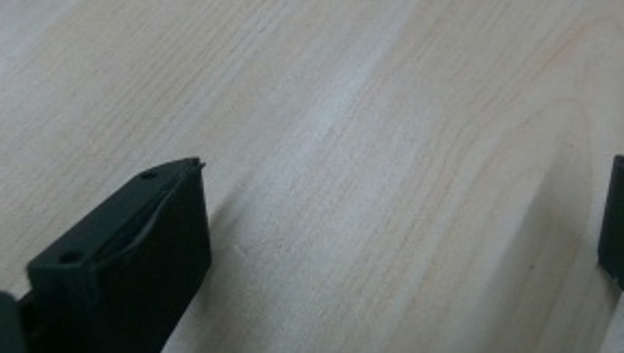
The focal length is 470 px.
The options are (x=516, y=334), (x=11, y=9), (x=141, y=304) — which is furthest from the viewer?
(x=11, y=9)

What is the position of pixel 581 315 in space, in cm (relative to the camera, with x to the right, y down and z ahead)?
(5.6, 2.9, 9.3)

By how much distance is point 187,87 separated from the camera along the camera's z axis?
125mm

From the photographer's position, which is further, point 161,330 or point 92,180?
point 92,180

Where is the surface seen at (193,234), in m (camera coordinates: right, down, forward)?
(-0.020, 0.010, 0.086)

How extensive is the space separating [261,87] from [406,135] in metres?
0.040

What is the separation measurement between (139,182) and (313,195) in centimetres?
4.0

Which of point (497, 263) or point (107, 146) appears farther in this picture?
point (107, 146)

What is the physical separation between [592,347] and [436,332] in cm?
3.2

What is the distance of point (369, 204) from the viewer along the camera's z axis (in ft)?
0.352

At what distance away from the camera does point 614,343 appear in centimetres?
9.1

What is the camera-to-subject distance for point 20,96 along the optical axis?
0.128 metres

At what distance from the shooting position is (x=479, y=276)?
3.88 inches

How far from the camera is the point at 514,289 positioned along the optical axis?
0.318 feet

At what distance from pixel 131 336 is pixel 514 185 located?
83mm

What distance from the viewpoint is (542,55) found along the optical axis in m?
0.118

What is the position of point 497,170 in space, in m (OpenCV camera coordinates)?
(0.044, -0.002, 0.107)

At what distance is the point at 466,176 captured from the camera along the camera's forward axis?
0.107 meters

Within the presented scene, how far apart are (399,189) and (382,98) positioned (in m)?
0.025

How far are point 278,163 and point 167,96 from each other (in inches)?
1.39

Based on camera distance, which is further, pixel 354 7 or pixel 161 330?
pixel 354 7

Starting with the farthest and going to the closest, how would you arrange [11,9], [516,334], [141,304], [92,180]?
[11,9] > [92,180] > [516,334] > [141,304]

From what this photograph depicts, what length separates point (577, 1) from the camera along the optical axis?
0.408ft
